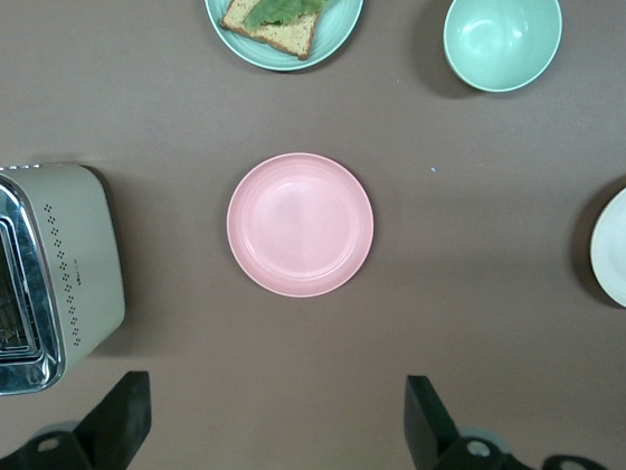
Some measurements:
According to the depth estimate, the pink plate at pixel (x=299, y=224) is sixty centimetres from the camera.
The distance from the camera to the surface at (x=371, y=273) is sixty-one centimetres.
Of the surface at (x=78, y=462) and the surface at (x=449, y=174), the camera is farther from the surface at (x=449, y=174).
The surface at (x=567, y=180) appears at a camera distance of fifty-eight centimetres.
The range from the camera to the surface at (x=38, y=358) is forty-eight centimetres.
